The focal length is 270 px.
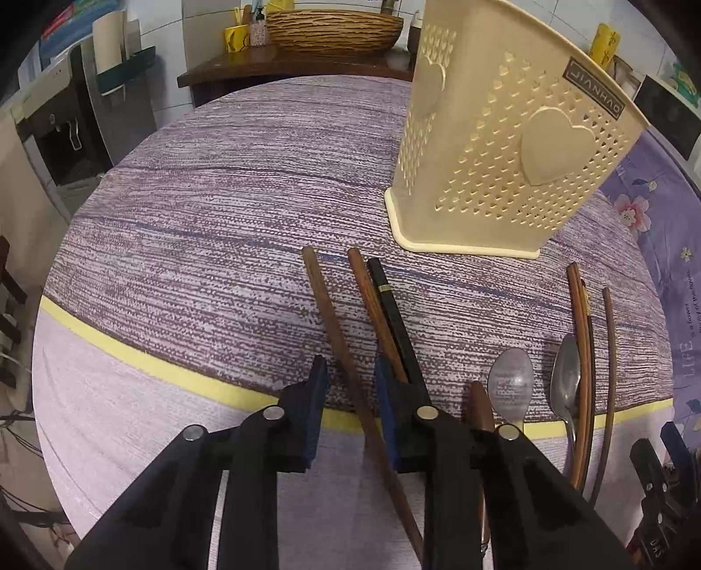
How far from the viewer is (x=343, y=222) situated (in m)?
0.178

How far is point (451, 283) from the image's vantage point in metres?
0.164

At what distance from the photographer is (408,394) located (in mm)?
89

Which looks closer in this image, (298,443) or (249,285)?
(298,443)

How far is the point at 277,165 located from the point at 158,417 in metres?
0.202

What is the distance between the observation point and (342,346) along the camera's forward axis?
0.135 metres

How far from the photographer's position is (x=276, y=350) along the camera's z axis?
0.132 m

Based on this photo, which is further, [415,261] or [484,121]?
[415,261]

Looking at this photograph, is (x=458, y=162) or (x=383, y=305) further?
(x=383, y=305)

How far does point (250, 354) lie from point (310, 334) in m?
0.033

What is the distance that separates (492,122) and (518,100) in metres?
0.018

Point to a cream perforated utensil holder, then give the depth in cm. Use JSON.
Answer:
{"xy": [503, 145], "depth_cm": 9.8}

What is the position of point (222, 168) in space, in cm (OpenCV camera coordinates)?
(-11.2, -11.0, 19.8)

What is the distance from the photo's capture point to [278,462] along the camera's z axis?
0.214 ft

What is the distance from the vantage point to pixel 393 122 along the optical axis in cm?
26.7

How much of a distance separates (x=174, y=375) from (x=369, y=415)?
0.104 metres

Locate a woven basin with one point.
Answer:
(332, 26)

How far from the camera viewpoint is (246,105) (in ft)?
0.881

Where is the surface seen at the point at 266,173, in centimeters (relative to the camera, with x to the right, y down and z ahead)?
(-6.9, -9.9, 19.7)
